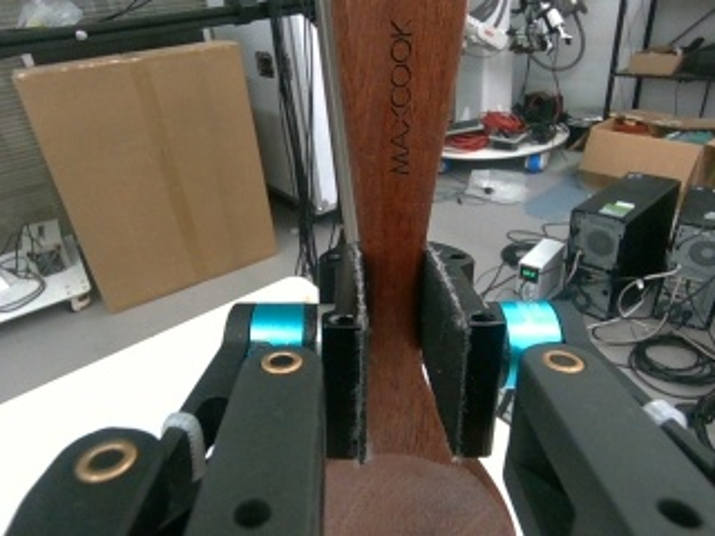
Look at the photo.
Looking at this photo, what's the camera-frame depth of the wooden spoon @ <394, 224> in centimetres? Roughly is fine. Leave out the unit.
10
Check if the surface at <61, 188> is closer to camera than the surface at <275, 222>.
yes
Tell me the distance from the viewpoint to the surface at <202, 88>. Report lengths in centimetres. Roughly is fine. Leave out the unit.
174
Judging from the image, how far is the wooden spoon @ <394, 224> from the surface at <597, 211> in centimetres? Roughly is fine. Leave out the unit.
158
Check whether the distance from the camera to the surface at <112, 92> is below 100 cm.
no
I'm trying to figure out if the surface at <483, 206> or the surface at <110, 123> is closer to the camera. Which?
surface at <110, 123>
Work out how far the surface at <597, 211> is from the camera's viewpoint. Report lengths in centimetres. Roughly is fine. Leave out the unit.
149
